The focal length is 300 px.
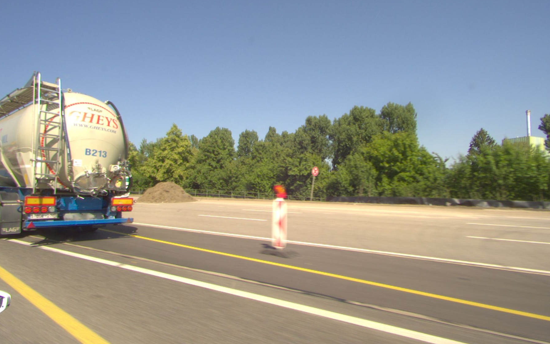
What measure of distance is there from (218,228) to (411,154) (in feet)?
78.8

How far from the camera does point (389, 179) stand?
102 feet

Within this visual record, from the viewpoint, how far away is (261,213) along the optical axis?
16840 millimetres

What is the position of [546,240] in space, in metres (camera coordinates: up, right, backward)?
(-2.04, 8.42, -9.27)

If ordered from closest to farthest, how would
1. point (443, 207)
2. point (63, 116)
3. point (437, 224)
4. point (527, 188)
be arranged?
point (63, 116) < point (437, 224) < point (443, 207) < point (527, 188)

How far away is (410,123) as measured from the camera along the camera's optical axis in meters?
63.2

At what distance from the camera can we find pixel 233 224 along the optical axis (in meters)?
12.7

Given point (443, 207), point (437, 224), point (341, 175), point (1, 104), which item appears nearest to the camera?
point (1, 104)

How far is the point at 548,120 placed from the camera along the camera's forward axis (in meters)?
67.5

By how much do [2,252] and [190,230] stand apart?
17.6 feet

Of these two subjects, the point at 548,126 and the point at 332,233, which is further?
the point at 548,126

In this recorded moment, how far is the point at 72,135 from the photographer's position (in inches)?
258

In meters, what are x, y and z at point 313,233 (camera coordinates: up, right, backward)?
(-2.06, 1.35, -10.59)

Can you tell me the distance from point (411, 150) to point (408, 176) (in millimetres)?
3055

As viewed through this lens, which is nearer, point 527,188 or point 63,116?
point 63,116

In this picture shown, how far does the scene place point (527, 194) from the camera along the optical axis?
2279cm

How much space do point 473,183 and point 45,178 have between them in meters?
27.4

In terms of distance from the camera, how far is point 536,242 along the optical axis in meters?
8.93

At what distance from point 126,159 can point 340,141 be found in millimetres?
62601

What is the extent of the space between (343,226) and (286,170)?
26.4 meters

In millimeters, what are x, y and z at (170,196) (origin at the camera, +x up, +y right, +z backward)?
(-2042, -8959, -26004)

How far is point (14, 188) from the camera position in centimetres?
938

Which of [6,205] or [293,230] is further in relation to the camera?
[293,230]
